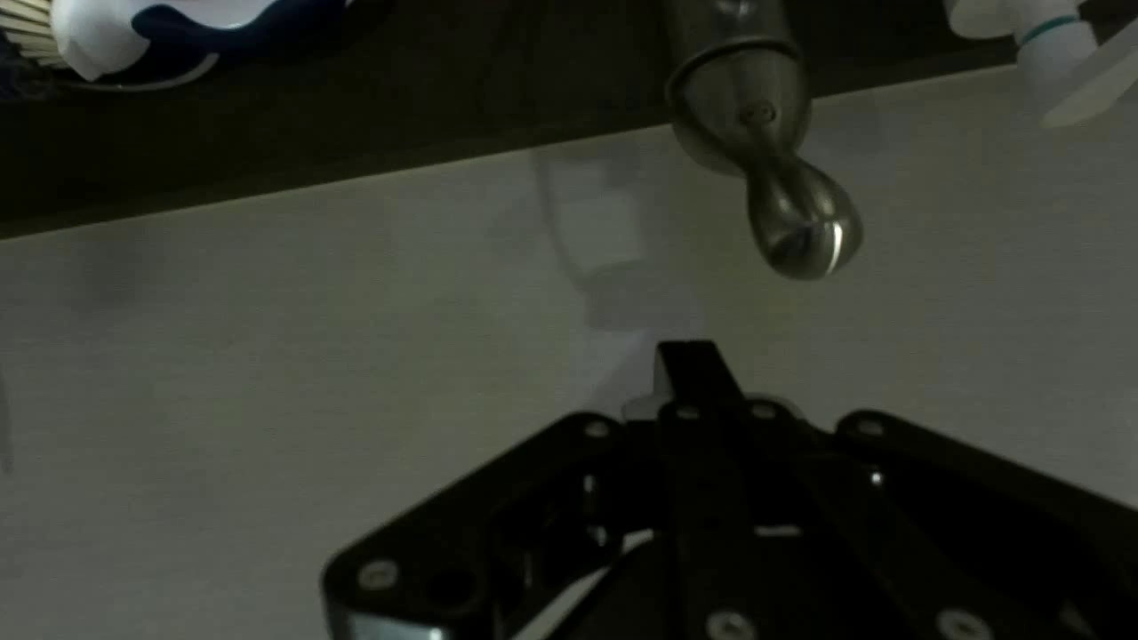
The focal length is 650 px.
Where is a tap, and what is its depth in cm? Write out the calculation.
Pixel: (736, 85)
Opposite edges: (691, 156), (809, 115)
Apparent size = sqrt((809 - 691)^2 + (156 - 115)^2) = 125 px
Physical size: about 4.1 cm
Depth = focal length * physical size / apparent size = 650 * 4.1 / 125 = 21.3 cm
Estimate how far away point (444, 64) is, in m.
0.351
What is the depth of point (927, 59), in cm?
31.7
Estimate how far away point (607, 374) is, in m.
0.350
